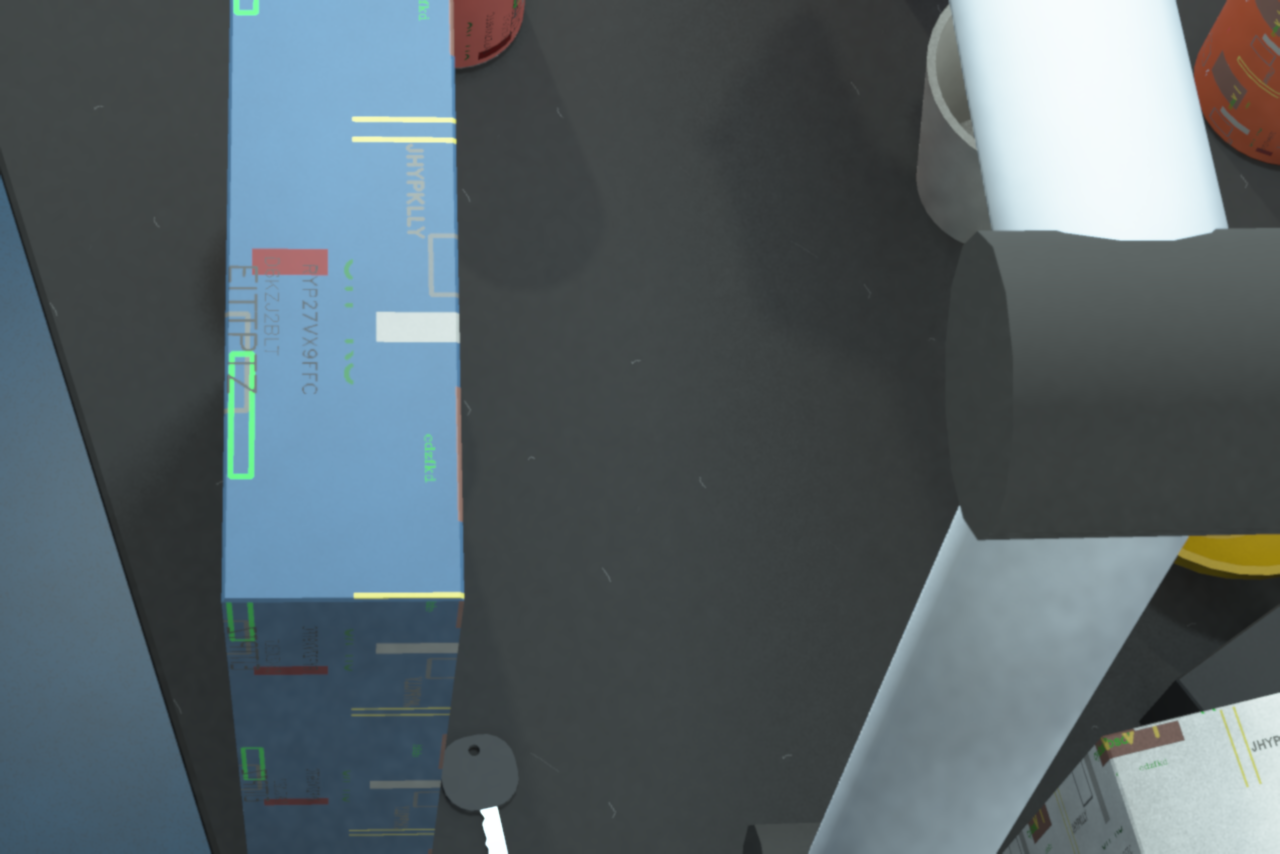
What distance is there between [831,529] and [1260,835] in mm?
237

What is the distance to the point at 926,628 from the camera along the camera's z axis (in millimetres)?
606

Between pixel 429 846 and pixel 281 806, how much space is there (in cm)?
6.6

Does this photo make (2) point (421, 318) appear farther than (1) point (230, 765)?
No

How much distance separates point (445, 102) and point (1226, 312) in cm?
28.9

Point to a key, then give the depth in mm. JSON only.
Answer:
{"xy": [481, 781], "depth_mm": 996}

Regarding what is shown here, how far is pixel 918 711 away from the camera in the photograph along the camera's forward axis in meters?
0.628

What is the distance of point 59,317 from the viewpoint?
1.048 metres

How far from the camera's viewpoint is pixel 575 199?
1085 millimetres

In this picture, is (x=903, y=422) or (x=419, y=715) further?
(x=903, y=422)

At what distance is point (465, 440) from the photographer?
1046mm

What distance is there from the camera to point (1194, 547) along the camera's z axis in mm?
1046

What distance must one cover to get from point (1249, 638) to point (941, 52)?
0.756ft

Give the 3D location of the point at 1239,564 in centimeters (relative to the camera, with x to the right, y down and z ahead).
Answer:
(20.9, 4.8, 103.8)

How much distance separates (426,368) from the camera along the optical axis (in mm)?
710

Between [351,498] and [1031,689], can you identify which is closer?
[1031,689]

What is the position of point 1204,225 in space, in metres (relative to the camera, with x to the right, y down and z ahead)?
(0.098, -0.035, 0.516)

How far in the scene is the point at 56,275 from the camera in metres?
1.054
